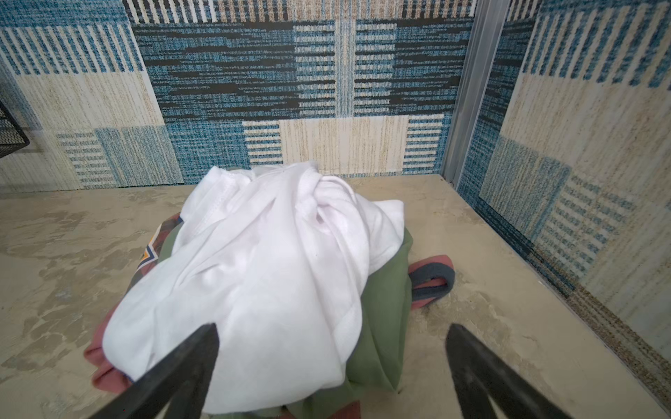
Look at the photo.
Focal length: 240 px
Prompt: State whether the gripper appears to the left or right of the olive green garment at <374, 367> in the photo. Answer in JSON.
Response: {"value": "left"}

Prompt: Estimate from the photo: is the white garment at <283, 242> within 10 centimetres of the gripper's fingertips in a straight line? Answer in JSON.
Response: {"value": true}

